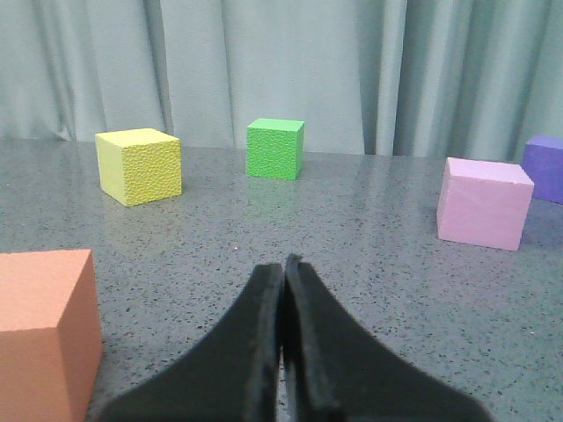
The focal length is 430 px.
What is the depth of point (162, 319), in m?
0.258
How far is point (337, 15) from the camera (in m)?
0.576
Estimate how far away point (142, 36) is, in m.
0.588
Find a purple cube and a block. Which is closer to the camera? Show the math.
Purple cube: at (542, 162), depth ≈ 47.7 cm
Block: at (139, 160), depth ≈ 41.0 cm
Comparison: 41.0 < 47.7
Closer: block
